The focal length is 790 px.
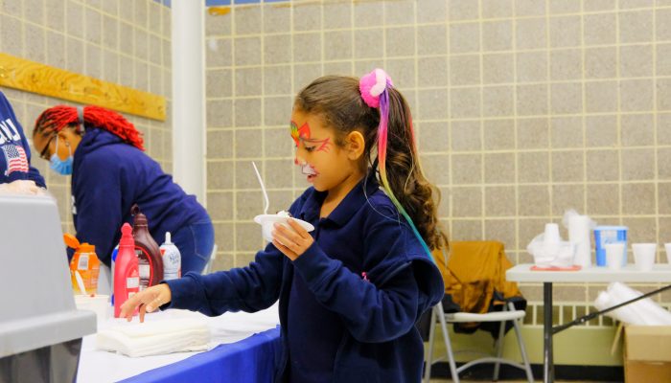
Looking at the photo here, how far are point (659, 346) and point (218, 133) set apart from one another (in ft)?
9.32

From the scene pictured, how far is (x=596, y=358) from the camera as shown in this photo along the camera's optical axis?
14.6 ft

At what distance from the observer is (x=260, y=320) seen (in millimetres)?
1855

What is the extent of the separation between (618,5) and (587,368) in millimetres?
2068

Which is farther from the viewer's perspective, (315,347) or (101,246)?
(101,246)

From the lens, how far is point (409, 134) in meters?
1.54

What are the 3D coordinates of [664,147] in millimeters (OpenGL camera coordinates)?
(1841, 244, -4395)

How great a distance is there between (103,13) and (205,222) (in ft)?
5.62

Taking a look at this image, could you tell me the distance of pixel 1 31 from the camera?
3.35 metres

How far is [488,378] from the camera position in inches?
179

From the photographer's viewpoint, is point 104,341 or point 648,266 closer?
point 104,341

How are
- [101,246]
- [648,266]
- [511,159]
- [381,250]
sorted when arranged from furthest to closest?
[511,159]
[648,266]
[101,246]
[381,250]

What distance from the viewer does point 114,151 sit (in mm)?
2762

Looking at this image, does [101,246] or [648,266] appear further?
[648,266]

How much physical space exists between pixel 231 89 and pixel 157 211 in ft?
7.30

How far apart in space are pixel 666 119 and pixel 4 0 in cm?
345

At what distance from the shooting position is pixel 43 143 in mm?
2922

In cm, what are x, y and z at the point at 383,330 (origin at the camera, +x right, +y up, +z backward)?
(8, -24, -133)

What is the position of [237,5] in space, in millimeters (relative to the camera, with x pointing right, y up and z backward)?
(-620, 1177, -4961)

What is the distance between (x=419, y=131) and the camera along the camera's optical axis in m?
4.69

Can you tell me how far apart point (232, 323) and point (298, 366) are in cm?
36

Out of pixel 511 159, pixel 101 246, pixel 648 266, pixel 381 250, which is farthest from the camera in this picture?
pixel 511 159

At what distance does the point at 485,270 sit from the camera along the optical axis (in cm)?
431
